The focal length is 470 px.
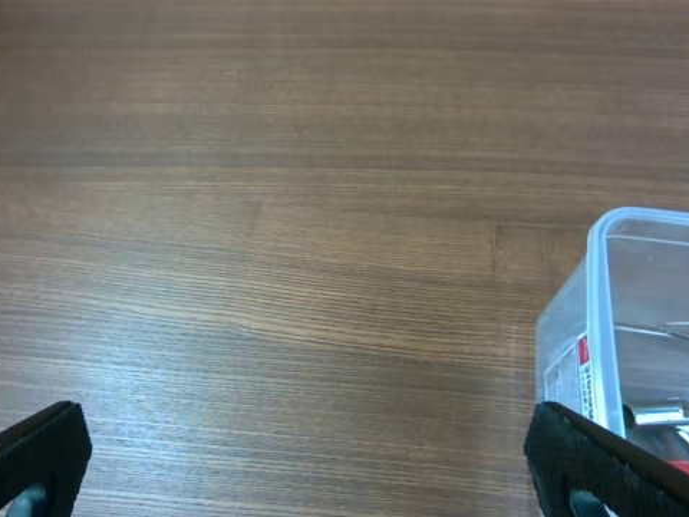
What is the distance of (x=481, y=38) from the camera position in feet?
1.386

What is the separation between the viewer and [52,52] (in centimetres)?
42.3

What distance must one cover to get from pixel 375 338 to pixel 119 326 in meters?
0.162

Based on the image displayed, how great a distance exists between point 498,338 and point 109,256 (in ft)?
0.856

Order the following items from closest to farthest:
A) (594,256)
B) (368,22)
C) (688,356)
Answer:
1. (594,256)
2. (688,356)
3. (368,22)

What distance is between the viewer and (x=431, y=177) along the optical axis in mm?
346

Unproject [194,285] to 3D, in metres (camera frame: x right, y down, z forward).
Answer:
(-0.099, 0.018, 0.302)

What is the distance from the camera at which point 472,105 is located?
38.1cm

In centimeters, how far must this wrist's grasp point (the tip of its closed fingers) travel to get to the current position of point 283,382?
18.2

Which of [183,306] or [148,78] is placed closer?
[183,306]

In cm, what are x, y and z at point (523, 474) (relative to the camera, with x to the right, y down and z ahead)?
(9.3, 11.3, 24.8)

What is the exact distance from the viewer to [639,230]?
0.212 meters

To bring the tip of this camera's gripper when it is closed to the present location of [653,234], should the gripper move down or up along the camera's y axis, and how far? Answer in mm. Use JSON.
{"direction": "up", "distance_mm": 45}

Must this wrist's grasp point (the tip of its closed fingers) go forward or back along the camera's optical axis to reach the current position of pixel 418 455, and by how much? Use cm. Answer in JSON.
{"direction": "forward", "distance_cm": 15.8}

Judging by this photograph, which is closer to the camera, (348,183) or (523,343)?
(523,343)

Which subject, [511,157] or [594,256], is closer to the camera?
[594,256]

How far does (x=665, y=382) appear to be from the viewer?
0.273 m

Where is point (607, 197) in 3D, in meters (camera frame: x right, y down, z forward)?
(0.183, -0.042, 0.336)

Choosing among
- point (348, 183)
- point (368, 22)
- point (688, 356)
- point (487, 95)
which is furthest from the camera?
point (368, 22)

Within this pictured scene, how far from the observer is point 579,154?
14.01 inches

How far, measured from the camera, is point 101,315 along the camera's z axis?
291mm

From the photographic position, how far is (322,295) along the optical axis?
29.9cm

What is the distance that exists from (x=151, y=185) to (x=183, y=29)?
18.9cm

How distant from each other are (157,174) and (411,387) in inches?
9.51

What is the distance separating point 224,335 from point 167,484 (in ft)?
0.288

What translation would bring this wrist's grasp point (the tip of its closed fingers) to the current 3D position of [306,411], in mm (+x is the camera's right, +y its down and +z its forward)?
(-14, 52, 168)

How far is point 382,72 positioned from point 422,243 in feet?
0.565
